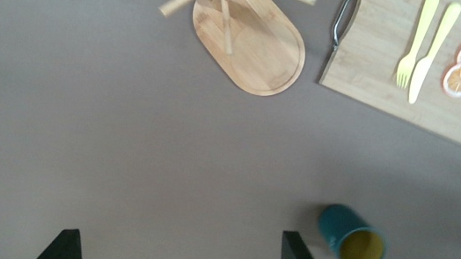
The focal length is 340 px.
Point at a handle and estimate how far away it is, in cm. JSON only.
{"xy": [452, 11], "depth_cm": 56.2}
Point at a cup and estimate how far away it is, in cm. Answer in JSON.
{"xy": [356, 242], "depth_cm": 60.5}
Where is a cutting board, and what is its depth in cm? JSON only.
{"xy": [361, 69], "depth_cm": 58.2}
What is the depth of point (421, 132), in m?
0.621
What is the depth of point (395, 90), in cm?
59.0
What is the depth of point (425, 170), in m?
0.635
